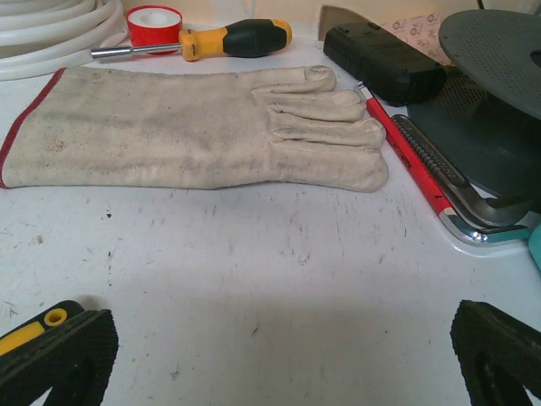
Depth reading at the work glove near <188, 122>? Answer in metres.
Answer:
around 0.245 meters
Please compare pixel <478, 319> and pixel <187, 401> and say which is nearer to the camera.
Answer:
pixel <478, 319>
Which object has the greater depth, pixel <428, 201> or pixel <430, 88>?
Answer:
pixel <430, 88>
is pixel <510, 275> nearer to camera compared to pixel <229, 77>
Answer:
yes
